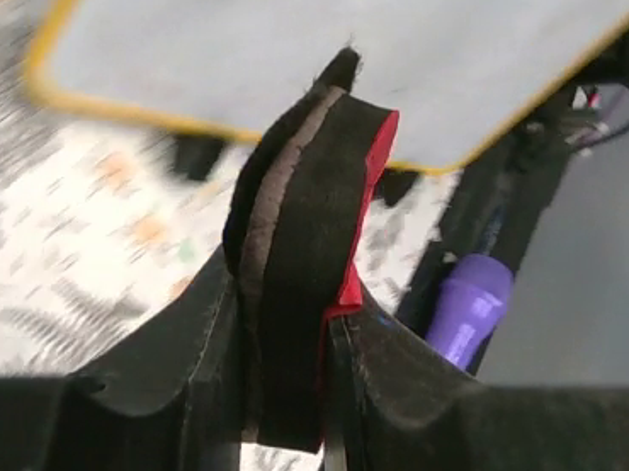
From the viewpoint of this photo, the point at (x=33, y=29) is twenty-eight centimetres away.
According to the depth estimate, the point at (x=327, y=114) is ten centimetres from the camera.
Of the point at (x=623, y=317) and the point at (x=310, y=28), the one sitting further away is the point at (x=623, y=317).
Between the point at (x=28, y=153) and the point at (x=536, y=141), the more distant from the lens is the point at (x=536, y=141).
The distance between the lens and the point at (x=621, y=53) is fifty-three centimetres.
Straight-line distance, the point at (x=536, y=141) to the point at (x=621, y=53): ten centimetres.
